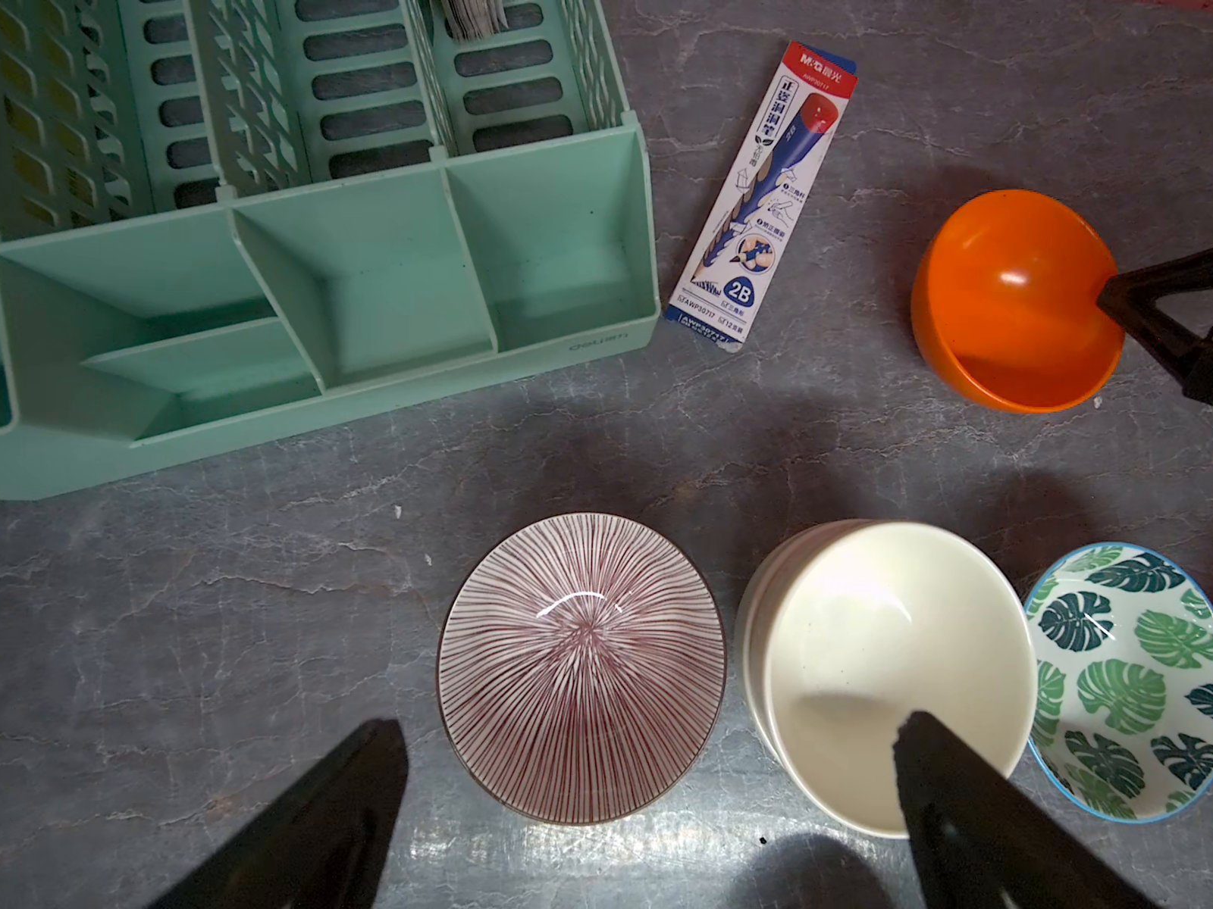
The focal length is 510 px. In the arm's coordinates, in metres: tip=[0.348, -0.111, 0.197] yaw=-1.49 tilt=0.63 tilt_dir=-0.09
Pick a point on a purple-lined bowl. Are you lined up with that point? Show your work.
Purple-lined bowl: at (583, 669)
Where the gripper would land if it went straight down: (610, 612)
Gap right in the image ≈ -0.013 m
Gap up in the image ≈ -0.024 m
Image right, in the arm's axes = (cos(yaw), sin(yaw)) = (cos(-1.49), sin(-1.49)) = (0.081, -0.997)
Image up, in the arm's axes = (-sin(yaw), cos(yaw)) = (0.997, 0.081)
Move = gap right · image right + gap up · image up = -0.013 · (0.081, -0.997) + (-0.024) · (0.997, 0.081) = (-0.025, 0.011) m
Target = tip + move = (0.348, -0.111) + (-0.025, 0.011) = (0.323, -0.100) m
Distance to move = √((-0.025)² + 0.011²) = 0.027 m
Lined up (within 0.02 m)? 0.027 ≥ 0.02, so no
